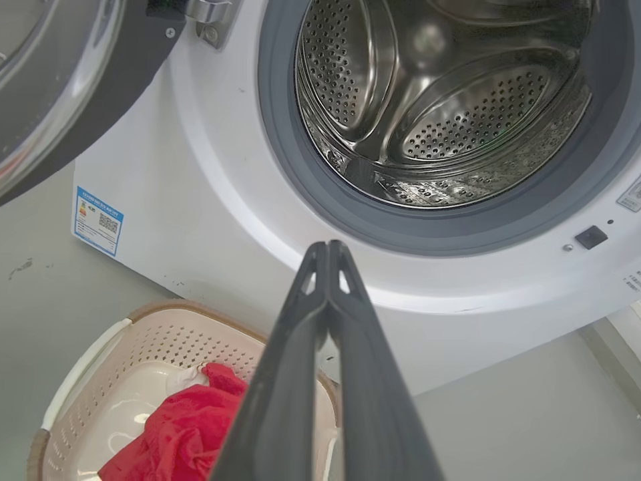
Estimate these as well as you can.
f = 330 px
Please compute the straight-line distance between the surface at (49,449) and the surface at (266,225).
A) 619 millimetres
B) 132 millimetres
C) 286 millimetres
C) 286 millimetres
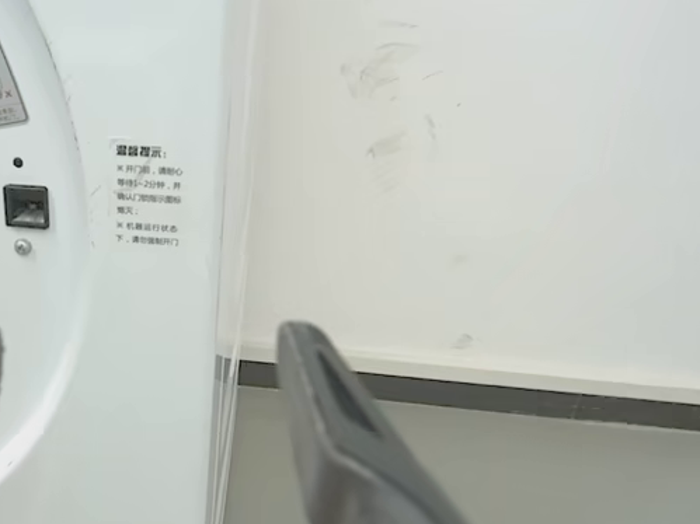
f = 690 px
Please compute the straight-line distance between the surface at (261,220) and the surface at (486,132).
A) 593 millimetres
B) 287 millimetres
B) 287 millimetres
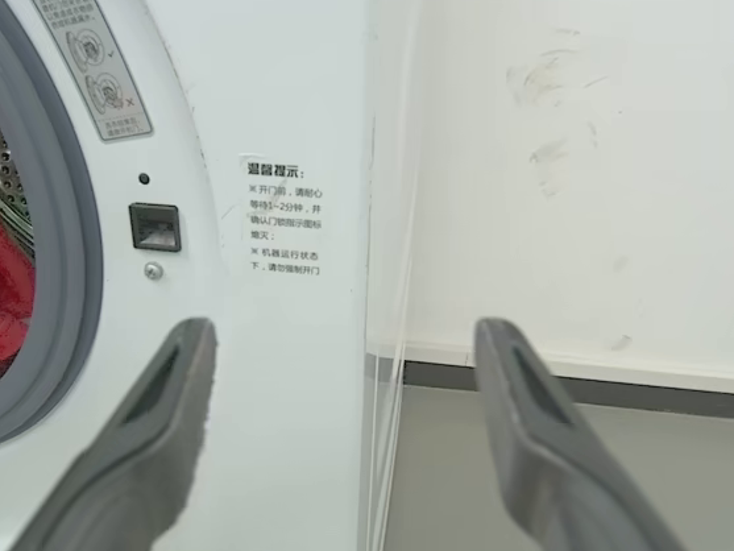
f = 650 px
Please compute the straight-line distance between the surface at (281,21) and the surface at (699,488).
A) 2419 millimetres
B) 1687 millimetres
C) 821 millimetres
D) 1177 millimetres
C) 821 millimetres
